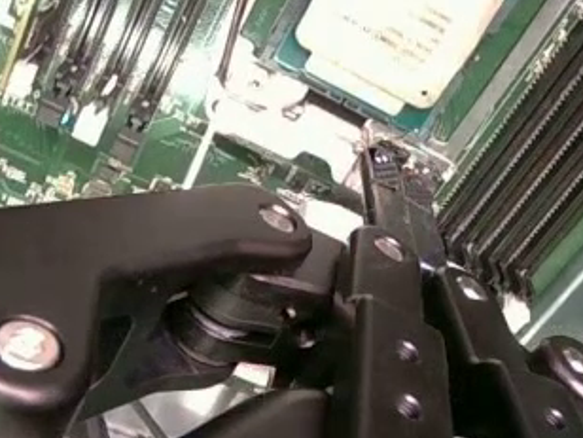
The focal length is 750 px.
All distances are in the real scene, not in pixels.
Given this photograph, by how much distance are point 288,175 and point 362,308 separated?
124 mm

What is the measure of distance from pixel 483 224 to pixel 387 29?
6.9cm

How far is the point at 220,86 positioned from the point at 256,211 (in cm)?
9.7

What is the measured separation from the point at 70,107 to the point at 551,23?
12.7cm

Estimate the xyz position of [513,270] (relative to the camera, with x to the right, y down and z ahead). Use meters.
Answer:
(0.069, 0.016, 0.229)

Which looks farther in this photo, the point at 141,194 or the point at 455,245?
the point at 455,245

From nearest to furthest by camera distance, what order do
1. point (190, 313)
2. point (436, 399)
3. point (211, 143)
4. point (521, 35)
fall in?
point (436, 399) < point (190, 313) < point (521, 35) < point (211, 143)

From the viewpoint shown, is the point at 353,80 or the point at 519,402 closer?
the point at 519,402

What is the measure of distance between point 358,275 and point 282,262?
1.2 centimetres

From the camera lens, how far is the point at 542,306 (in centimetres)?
23.8

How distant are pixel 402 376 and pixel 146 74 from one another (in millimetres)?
138

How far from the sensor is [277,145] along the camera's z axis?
204 mm

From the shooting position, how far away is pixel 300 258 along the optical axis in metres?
0.12

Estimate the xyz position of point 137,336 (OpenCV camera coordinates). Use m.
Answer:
(-0.021, 0.016, 0.104)

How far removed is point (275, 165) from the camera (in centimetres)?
22.0

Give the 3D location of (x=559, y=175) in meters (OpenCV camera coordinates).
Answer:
(0.077, -0.013, 0.214)

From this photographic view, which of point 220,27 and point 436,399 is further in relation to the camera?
point 220,27

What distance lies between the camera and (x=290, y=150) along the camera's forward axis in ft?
0.67

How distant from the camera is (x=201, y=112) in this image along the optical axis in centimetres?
21.3

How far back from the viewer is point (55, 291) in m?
0.08

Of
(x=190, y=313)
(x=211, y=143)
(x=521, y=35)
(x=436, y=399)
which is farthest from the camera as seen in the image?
(x=211, y=143)

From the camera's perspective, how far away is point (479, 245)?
0.744ft

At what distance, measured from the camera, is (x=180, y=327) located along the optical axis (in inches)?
4.42
